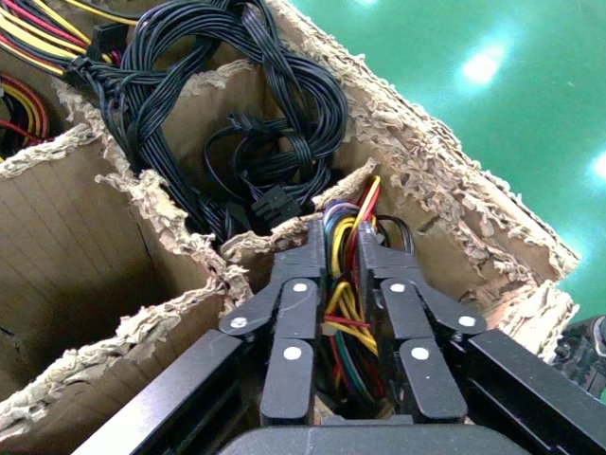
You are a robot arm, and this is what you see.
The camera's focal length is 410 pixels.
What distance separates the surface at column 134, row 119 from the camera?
I'd say 176 mm.
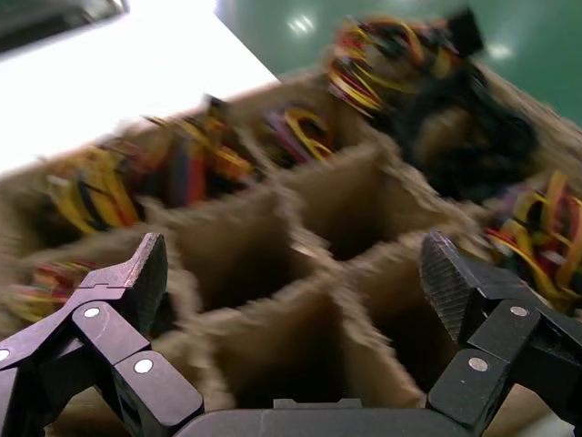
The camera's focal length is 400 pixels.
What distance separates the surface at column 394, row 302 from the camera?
I'd say 297 mm.
